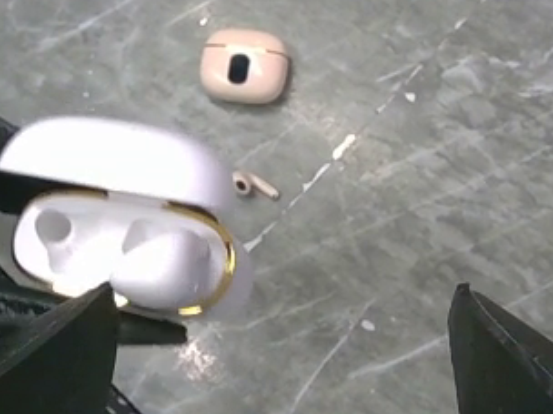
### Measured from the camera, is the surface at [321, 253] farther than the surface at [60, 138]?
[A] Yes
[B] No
[A] Yes

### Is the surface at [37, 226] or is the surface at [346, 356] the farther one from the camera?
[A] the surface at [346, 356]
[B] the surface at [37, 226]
[A] the surface at [346, 356]

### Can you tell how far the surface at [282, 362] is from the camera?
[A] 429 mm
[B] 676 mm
[A] 429 mm

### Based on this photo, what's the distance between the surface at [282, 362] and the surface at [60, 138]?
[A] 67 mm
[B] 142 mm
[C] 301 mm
[C] 301 mm

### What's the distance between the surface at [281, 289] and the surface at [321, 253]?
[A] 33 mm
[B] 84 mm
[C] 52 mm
[A] 33 mm

